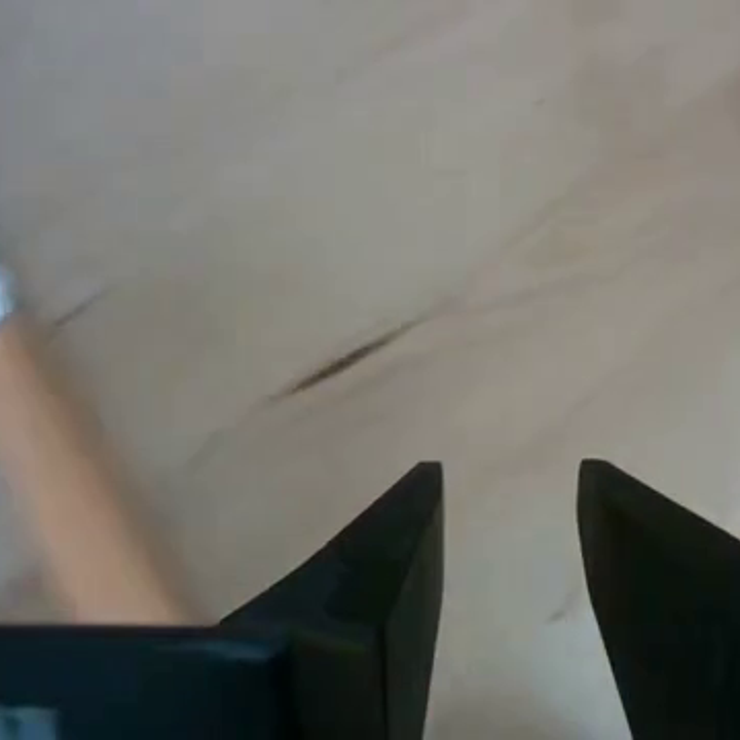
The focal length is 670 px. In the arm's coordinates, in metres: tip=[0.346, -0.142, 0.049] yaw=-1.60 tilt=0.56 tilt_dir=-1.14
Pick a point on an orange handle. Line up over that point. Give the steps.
Orange handle: at (46, 473)
Spot straight below the gripper: (355, 428)
Error right in the picture ≈ -0.067 m
Error up in the picture ≈ -0.004 m
Picture right, in the arm's axes = (cos(yaw), sin(yaw)) = (cos(-1.60), sin(-1.60)) = (-0.029, -1.000)
Picture up, in the arm's axes = (-sin(yaw), cos(yaw)) = (1.000, -0.029)
Move = error right × picture right + error up × picture up = -0.067 × (-0.029, -1.000) + (-0.004) × (1.000, -0.029) = (-0.002, 0.067) m
New position = tip + move = (0.346, -0.142) + (-0.002, 0.067) = (0.344, -0.075) m
Length of the move = √((-0.002)² + 0.067²) = 0.067 m
Lined up already (within 0.02 m)? 0.067 ≥ 0.02, so no
